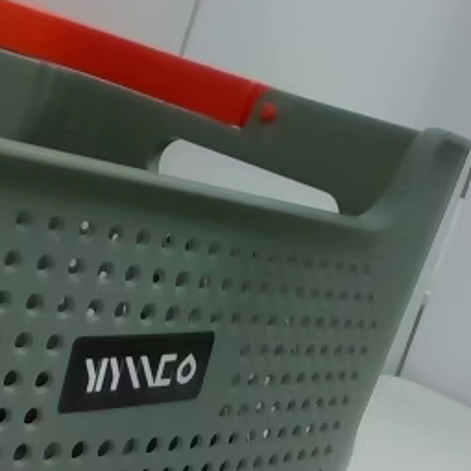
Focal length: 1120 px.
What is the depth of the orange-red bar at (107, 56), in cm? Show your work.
True size ≈ 2.2 cm
Edge pixels: (100, 78), (114, 36)
Apparent size = √((114 - 100)² + (78 - 36)²) = 44 px
Depth = focal length × true size / apparent size = 1120 × 2.2 / 44 = 56.0 cm
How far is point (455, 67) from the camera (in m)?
0.86
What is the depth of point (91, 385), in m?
0.30
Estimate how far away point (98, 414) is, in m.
0.31
